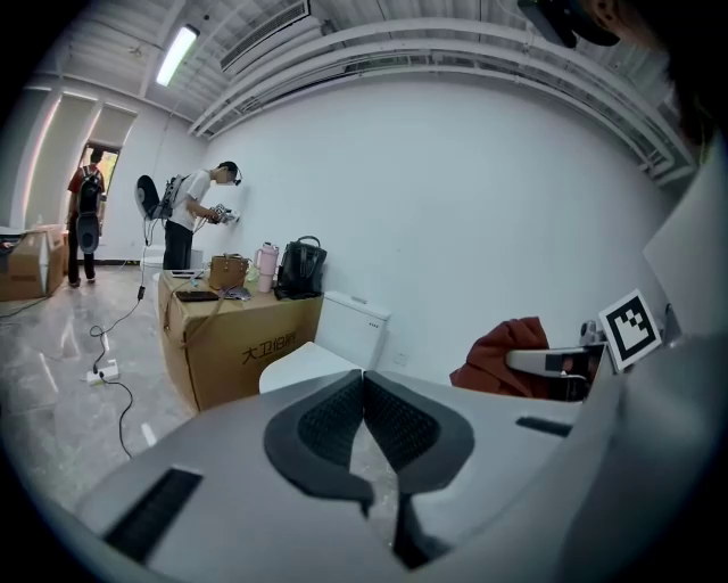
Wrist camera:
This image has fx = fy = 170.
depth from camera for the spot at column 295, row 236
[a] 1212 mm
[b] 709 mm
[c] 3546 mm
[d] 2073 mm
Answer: a
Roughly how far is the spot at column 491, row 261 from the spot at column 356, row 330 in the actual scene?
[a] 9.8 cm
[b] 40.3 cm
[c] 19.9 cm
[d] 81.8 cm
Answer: d
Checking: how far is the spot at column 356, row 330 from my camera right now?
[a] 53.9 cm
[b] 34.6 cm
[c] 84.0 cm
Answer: c
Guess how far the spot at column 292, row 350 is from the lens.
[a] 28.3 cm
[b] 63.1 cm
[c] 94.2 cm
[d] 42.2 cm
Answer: c
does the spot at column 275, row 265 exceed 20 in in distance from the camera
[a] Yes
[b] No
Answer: a
